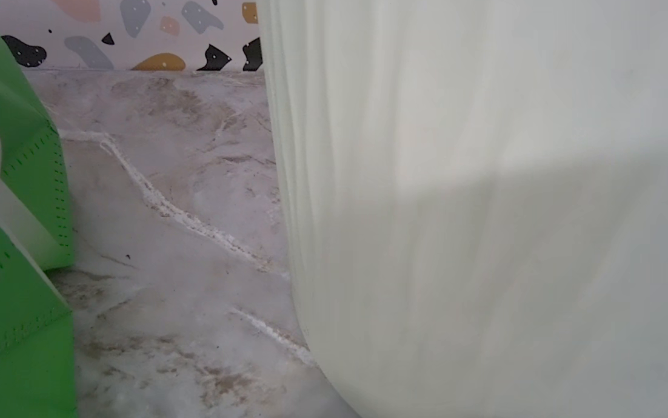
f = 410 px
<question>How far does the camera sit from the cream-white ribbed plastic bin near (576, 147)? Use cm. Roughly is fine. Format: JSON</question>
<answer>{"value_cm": 6}</answer>
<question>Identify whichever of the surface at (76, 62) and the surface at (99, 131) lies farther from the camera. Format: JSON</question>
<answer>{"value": "surface at (76, 62)"}</answer>
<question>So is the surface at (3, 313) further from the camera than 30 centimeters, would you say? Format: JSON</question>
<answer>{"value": false}</answer>
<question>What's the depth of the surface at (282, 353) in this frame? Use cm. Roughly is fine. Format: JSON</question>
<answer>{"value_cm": 20}</answer>
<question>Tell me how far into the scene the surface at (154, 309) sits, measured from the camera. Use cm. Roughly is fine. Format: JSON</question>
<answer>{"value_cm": 21}</answer>
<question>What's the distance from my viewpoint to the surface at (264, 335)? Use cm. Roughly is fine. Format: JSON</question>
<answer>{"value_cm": 21}</answer>
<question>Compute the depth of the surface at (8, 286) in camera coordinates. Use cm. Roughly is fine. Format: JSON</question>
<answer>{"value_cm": 16}</answer>
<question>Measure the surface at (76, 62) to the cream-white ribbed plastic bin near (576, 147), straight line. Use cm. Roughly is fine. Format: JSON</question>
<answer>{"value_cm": 50}</answer>
